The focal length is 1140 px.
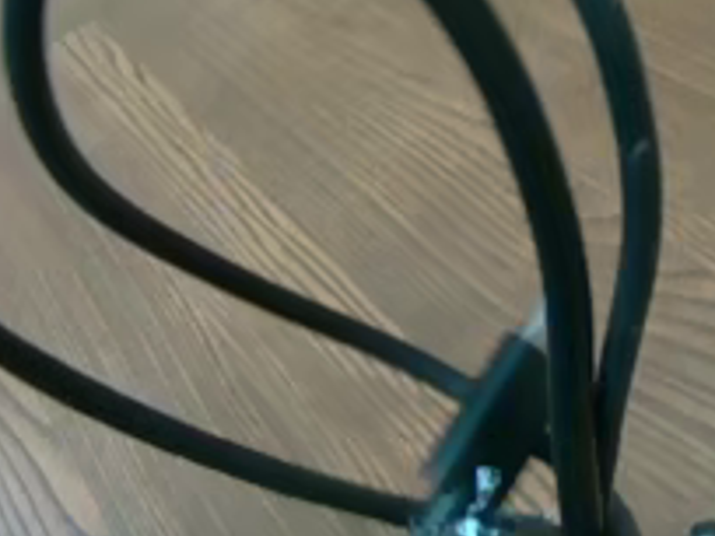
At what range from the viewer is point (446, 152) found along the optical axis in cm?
66.7

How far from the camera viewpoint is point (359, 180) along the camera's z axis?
26.86 inches

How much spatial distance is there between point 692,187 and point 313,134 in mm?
257

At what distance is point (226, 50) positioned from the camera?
83.6cm

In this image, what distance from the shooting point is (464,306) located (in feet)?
1.913

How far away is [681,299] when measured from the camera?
0.528 meters

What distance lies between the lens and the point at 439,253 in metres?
0.615

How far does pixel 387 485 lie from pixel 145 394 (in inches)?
6.40

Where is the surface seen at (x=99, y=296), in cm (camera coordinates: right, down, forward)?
(-14.3, 1.4, 70.9)

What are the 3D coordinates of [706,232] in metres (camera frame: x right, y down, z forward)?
(0.172, -0.016, 0.546)

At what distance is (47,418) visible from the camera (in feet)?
2.153

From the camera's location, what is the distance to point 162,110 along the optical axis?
2.674ft

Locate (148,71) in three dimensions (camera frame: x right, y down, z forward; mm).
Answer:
(-144, -142, 858)

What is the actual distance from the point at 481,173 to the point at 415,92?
0.099 m

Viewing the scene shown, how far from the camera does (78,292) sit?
71.6 cm

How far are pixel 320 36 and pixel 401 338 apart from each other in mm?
303
